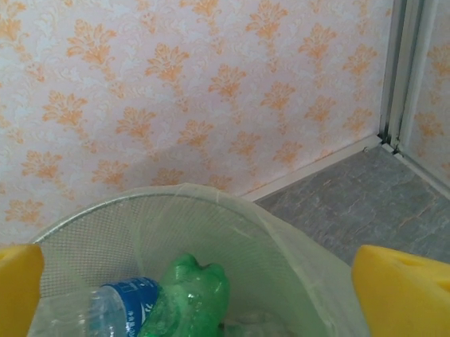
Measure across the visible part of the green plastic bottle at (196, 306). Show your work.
Actual span ≈ 5.7 cm
Endpoints: (159, 293), (223, 316)
Apparent span = √((223 − 159)² + (316 − 293)²) = 68 px
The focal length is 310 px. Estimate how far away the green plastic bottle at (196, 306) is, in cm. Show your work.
Depth = focal length × actual span ÷ apparent span = 310 × 5.7 ÷ 68 = 26.0 cm
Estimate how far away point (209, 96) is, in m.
0.449
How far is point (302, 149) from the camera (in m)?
0.570
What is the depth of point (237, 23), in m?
0.397
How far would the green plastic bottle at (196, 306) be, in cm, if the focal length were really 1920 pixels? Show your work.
Depth = focal length × actual span ÷ apparent span = 1920 × 5.7 ÷ 68 = 160.9 cm
